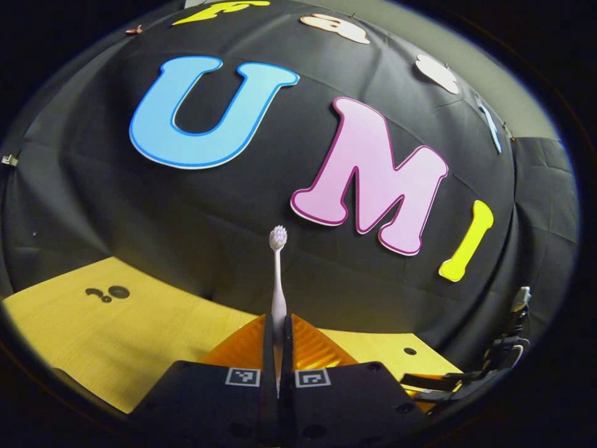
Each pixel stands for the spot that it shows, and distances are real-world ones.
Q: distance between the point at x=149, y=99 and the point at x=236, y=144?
Just about 10.4 inches.

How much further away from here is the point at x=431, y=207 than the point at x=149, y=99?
Around 6.3 inches deeper.

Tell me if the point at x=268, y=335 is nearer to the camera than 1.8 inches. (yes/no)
No.

